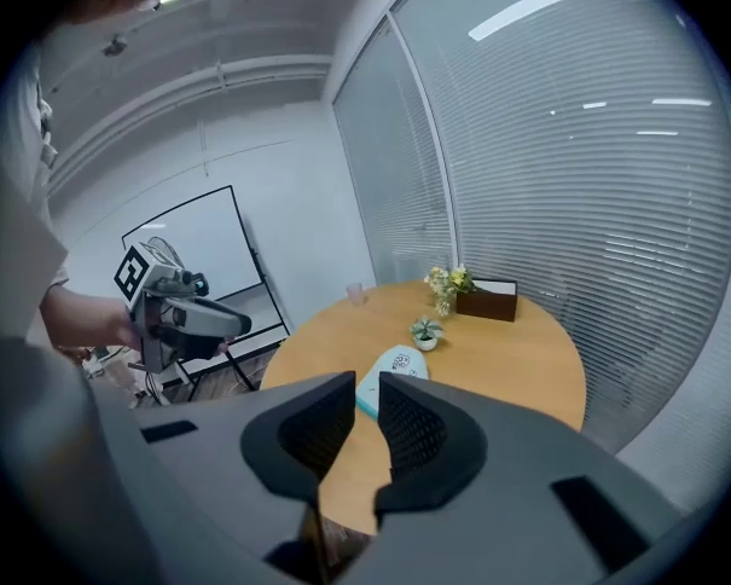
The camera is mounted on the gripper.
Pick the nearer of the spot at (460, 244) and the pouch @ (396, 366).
the pouch @ (396, 366)

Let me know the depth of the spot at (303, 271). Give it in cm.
199.1cm

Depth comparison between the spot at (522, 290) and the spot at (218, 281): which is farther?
the spot at (218, 281)

